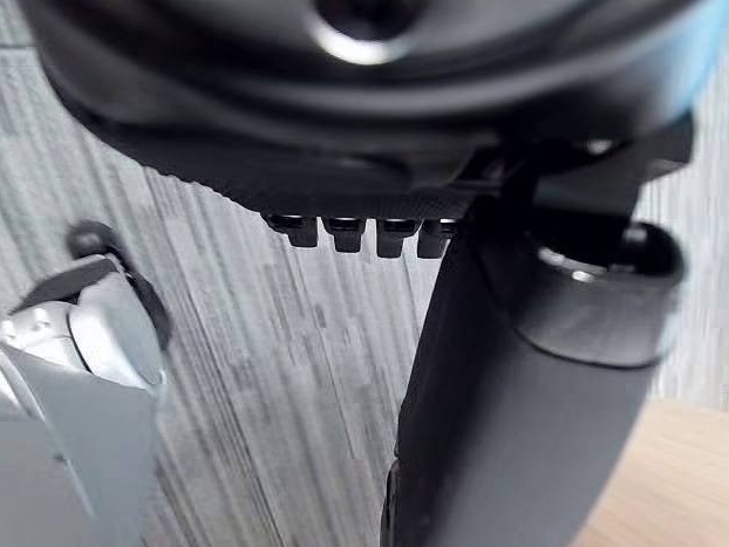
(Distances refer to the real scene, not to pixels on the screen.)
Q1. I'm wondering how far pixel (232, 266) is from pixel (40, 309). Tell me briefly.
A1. The Euclidean distance from pixel (40, 309) to pixel (232, 266) measures 310 millimetres.

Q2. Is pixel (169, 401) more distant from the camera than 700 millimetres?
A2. No.

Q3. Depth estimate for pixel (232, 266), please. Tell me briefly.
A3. The distance from the camera to pixel (232, 266) is 543 millimetres.

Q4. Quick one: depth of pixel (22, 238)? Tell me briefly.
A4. Pixel (22, 238) sits 426 millimetres from the camera.

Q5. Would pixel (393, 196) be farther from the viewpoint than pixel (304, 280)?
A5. No.

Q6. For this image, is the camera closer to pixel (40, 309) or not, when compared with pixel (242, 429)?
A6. Yes.

